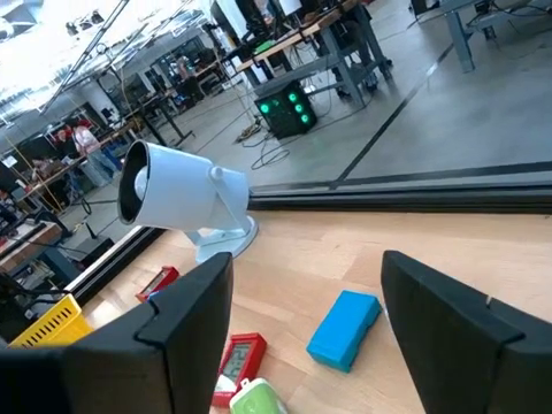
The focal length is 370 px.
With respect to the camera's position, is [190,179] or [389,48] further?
[389,48]

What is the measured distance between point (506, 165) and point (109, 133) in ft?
14.141

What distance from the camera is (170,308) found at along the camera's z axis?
0.070 metres

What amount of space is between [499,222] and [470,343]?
28.7 centimetres

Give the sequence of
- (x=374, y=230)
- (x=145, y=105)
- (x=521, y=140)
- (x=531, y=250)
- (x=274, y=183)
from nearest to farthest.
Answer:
(x=531, y=250) < (x=374, y=230) < (x=521, y=140) < (x=274, y=183) < (x=145, y=105)

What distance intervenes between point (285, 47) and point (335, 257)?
3.166 meters

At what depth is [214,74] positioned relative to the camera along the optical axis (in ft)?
16.355

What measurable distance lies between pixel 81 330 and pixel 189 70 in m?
4.852

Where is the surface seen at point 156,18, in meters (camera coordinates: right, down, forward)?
(-1.464, -2.310, 4.556)

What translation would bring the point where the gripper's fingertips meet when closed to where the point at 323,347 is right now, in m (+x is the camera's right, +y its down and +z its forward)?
(0.025, 0.088, 0.173)

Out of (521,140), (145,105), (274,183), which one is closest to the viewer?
(521,140)

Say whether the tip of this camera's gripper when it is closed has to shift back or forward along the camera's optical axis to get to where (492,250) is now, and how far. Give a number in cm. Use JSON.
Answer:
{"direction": "forward", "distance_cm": 18.1}

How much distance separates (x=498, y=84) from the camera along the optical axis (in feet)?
7.874

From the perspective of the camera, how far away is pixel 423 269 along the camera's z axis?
3.53 inches

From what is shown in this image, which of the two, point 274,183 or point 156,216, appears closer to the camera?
point 156,216

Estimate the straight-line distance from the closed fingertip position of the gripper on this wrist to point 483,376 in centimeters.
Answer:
5.4

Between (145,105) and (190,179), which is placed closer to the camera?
(190,179)

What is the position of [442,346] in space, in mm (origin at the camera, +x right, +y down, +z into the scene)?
(33, 28, 74)

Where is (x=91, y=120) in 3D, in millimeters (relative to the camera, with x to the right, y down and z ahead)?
(-2227, -1047, 4481)

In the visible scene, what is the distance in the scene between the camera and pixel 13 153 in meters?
4.094

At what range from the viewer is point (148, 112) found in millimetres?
4782

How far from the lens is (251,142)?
4458 millimetres

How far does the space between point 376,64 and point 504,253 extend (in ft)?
11.925

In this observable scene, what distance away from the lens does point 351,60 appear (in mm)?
3480

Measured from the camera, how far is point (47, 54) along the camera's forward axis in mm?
4112

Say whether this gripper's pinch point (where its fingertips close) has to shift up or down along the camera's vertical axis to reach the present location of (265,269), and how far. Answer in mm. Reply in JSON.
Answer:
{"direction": "down", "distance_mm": 56}

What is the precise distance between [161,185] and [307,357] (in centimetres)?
25.2
